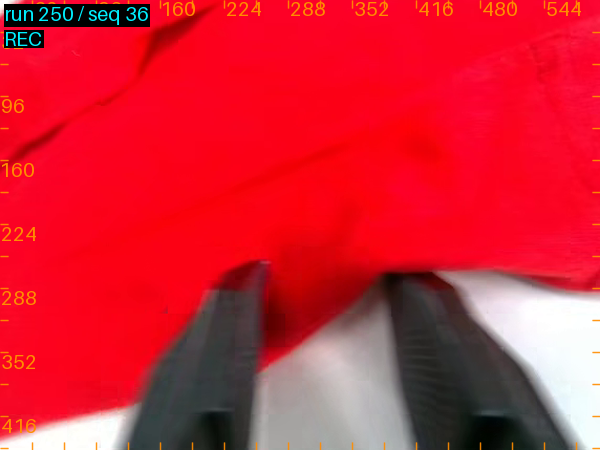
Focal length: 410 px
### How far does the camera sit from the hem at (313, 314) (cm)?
9 centimeters

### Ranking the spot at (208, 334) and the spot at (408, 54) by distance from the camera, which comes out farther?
the spot at (408, 54)

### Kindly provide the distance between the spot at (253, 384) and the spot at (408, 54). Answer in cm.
9 centimeters

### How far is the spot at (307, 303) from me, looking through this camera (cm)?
9 centimeters

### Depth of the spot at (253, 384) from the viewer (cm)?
7 centimeters

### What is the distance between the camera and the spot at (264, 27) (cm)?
12 centimeters

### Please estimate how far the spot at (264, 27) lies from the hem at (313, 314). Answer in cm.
9 centimeters

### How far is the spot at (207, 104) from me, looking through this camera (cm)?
12 centimeters

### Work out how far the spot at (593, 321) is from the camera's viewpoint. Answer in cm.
9 centimeters

